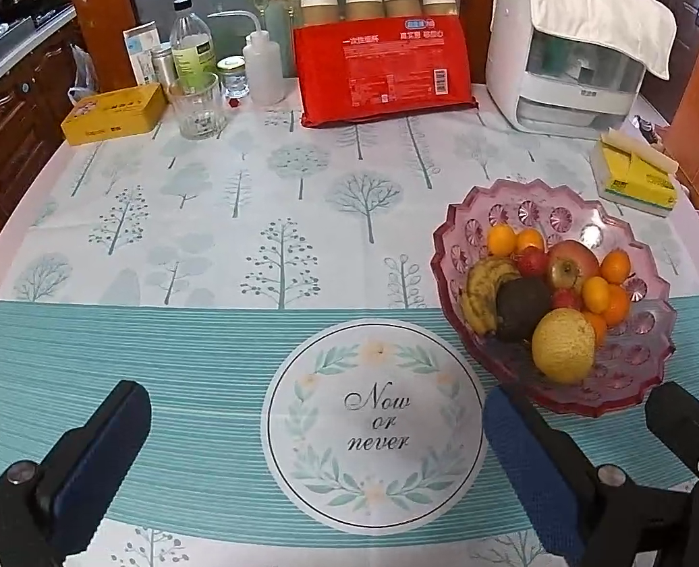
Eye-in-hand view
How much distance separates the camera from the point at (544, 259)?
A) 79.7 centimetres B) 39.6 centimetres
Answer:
B
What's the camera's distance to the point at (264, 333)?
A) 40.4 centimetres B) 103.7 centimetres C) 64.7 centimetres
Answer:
A
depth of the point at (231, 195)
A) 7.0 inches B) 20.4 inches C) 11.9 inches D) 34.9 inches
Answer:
B
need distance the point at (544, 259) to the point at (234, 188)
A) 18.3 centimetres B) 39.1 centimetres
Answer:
B
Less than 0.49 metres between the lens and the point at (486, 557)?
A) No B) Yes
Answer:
B
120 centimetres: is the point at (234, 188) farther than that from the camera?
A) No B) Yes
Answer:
A
